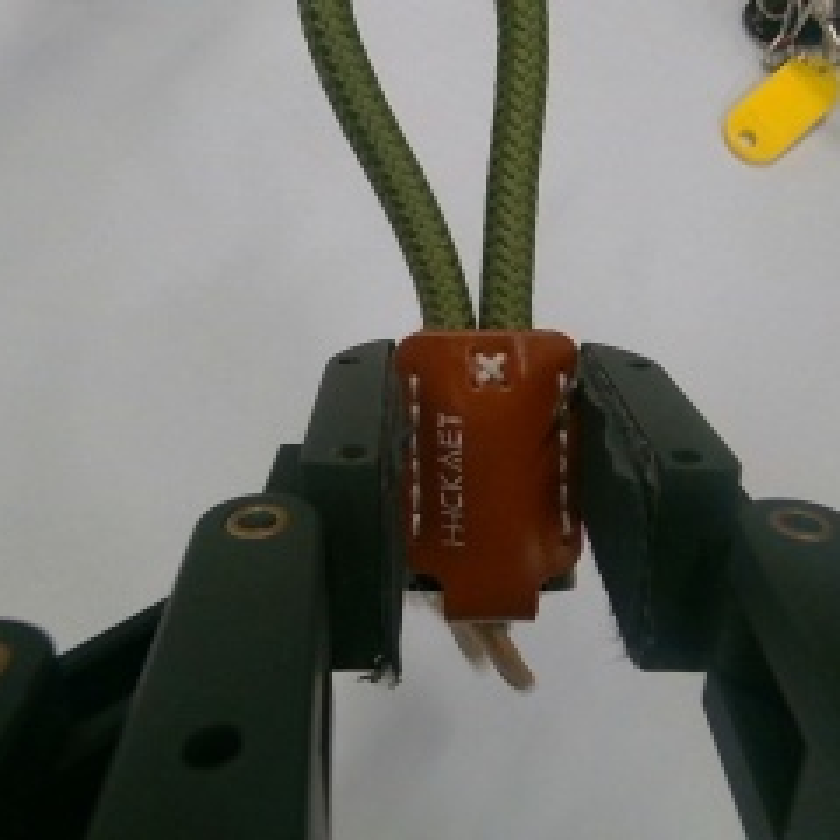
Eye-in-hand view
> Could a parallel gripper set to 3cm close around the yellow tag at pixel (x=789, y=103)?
Yep
